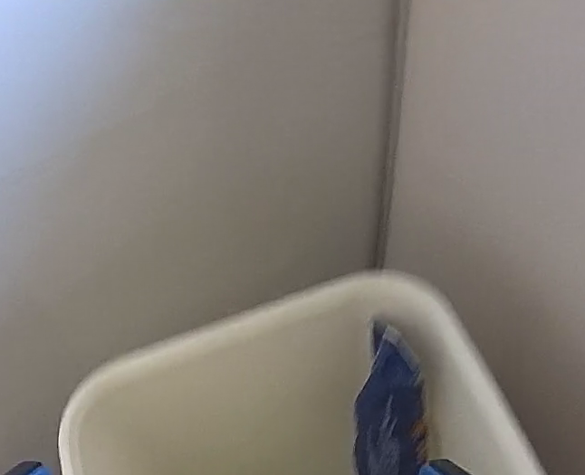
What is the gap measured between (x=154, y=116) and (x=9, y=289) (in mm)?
120

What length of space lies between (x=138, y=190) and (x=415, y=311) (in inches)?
6.11

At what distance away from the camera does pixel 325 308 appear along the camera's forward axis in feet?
1.090

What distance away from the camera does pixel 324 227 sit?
45.6 cm

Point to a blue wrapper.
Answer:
[388,450]

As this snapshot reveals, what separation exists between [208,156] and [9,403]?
0.200 m

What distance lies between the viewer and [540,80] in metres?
0.306

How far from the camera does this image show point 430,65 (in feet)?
1.225

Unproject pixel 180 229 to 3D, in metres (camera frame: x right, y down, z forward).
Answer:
(-0.064, -0.005, 0.380)

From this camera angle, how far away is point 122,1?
0.894 ft

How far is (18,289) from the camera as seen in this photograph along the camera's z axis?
0.335 meters

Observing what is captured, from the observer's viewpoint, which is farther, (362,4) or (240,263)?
(240,263)

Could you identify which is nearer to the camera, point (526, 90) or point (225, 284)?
point (526, 90)

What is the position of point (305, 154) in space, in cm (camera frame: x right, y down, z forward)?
(0.8, -5.0, 40.1)

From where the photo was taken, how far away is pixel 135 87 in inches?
12.01

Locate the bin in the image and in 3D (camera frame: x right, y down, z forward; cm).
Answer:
(96, 413), at (-9.8, 8.7, 31.4)

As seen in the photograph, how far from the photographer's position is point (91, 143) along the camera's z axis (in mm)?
309
